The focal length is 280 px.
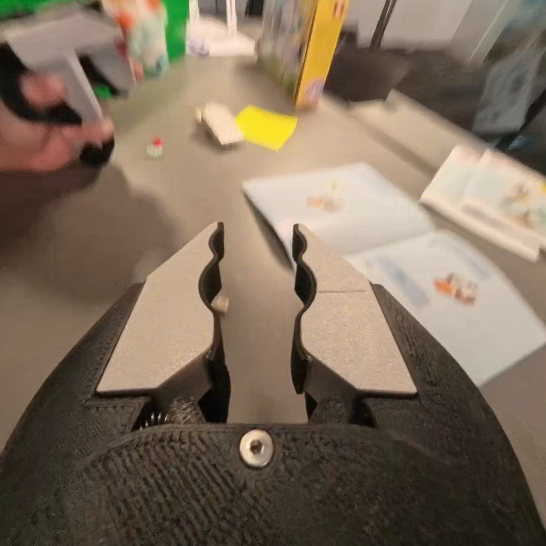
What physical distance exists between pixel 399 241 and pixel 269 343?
16.9 centimetres

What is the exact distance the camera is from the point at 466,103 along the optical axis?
2.73 meters

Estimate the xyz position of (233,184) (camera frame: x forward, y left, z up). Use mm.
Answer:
(293, 43, 95)

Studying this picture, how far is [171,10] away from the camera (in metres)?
0.41

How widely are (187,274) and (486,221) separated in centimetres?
35.9

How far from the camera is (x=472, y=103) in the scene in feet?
9.07

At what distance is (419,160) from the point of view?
0.40m

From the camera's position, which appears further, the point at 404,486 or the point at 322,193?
the point at 322,193

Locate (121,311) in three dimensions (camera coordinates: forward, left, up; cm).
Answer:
(8.3, 4.5, -1.1)

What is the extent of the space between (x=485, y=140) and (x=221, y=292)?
2787mm

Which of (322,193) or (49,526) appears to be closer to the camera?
(49,526)

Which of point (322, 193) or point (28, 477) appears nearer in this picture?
point (28, 477)

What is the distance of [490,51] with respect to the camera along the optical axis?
418.5 centimetres

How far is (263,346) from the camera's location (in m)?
0.20

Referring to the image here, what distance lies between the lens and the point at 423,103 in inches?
99.94

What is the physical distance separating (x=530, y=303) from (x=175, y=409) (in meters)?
0.32

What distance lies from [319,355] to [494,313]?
238 millimetres

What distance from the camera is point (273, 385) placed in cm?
18.1

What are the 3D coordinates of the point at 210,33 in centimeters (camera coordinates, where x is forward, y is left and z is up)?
(58.6, 14.1, 53.7)

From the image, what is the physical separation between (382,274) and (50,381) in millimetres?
227

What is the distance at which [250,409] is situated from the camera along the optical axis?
0.562 feet
